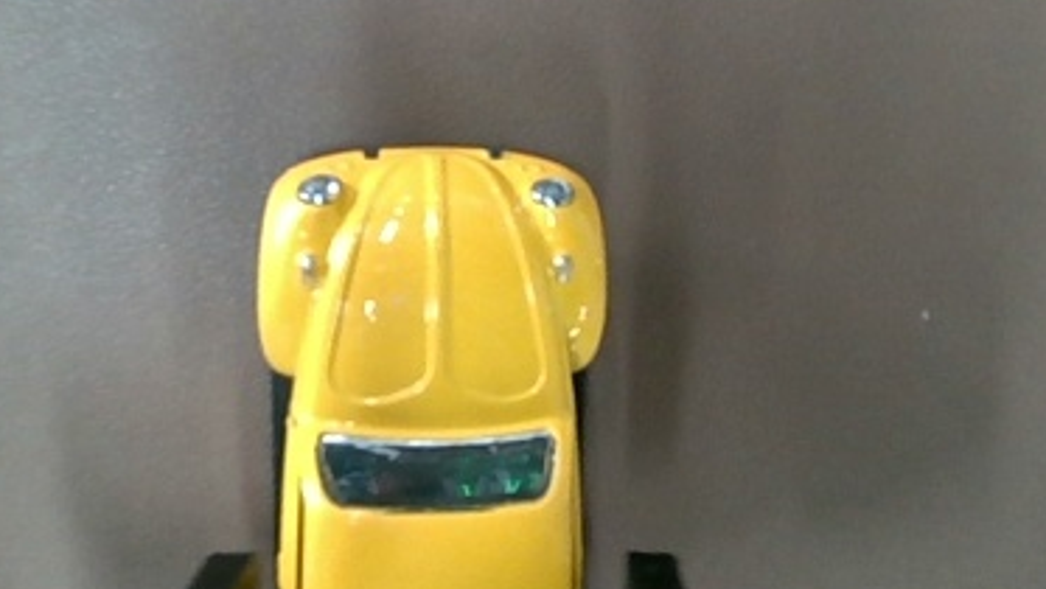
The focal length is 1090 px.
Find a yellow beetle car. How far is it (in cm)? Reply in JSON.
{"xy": [427, 279], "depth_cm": 12.9}
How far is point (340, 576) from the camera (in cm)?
12.2
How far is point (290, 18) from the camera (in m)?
0.152
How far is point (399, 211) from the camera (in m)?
0.130
